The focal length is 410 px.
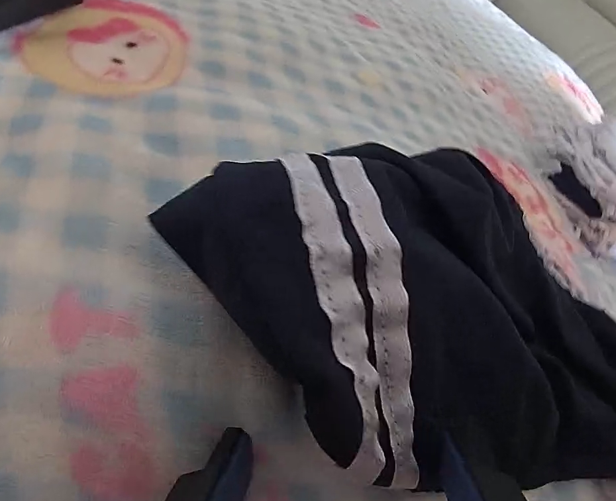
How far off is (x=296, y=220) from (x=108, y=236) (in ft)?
0.216

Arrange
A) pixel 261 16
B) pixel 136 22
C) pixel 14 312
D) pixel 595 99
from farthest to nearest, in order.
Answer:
1. pixel 595 99
2. pixel 261 16
3. pixel 136 22
4. pixel 14 312

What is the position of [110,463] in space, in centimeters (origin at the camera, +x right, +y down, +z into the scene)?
(-5.3, 5.2, 8.6)

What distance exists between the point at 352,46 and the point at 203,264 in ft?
1.016

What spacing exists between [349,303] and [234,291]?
33 millimetres

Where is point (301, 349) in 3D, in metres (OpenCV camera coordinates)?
(-0.002, 0.026, 0.103)

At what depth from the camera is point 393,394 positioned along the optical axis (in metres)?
0.105

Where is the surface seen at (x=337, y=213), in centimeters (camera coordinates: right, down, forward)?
(0.9, -1.1, 12.0)

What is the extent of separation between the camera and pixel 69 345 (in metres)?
0.100

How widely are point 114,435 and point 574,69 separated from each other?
1.252 m

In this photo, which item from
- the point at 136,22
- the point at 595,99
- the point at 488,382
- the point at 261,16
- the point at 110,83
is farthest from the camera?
the point at 595,99

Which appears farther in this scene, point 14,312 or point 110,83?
point 110,83

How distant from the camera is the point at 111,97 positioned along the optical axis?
0.170 meters

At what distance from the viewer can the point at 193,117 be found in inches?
7.31

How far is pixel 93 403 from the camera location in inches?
3.68

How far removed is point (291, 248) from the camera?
0.371 ft

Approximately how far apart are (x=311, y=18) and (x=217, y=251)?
0.325 metres

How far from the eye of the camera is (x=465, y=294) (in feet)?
0.397

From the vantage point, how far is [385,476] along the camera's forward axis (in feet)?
0.325

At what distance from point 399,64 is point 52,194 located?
355mm

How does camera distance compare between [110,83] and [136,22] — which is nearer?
[110,83]

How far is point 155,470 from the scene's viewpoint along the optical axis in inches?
3.60

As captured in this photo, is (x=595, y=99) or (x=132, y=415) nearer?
(x=132, y=415)
